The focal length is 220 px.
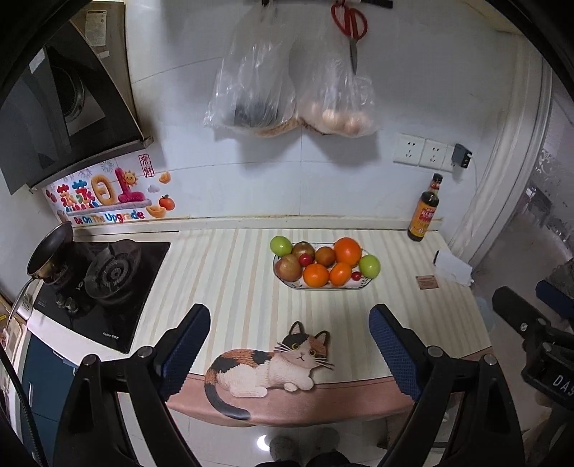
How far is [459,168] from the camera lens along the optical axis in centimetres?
52.6

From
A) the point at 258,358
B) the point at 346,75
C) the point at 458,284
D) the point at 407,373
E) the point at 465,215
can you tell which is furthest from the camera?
the point at 465,215

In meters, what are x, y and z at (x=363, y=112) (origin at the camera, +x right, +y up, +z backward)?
(0.152, 0.266, -0.370)

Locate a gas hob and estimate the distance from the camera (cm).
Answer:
(104, 284), 50.5 cm

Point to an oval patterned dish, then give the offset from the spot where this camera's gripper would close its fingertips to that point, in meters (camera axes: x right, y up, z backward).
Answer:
[330, 287], offset (0.106, -0.073, -0.412)

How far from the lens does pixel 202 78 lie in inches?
14.88

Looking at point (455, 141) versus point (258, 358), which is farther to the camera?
point (455, 141)

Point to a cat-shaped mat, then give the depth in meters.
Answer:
[265,362], 0.415 meters

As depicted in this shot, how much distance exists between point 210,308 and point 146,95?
0.582m

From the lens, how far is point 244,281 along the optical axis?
565mm

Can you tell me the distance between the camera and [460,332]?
42.5cm

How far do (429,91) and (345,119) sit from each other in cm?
28.8

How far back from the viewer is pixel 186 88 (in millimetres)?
391

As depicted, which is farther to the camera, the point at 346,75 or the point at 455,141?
the point at 455,141

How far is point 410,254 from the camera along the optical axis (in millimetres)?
628

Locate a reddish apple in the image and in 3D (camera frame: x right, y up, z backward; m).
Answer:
(288, 267), at (-0.001, -0.054, -0.516)

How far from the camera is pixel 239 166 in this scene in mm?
565

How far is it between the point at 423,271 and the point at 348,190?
0.337 m

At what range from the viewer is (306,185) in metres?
0.610

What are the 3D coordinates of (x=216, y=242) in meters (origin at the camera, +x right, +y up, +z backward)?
(-0.227, 0.005, -0.665)

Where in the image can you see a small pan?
[50, 252]

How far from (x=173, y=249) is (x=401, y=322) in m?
0.700
